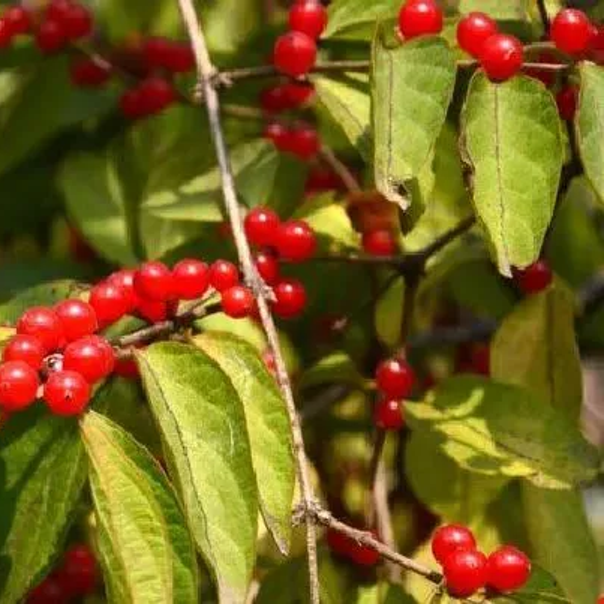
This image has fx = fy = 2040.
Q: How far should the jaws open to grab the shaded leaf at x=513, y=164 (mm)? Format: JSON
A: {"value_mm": 15}
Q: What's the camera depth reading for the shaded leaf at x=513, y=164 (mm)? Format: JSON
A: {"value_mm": 329}
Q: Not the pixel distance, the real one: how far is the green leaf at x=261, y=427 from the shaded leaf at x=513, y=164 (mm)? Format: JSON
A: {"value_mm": 59}
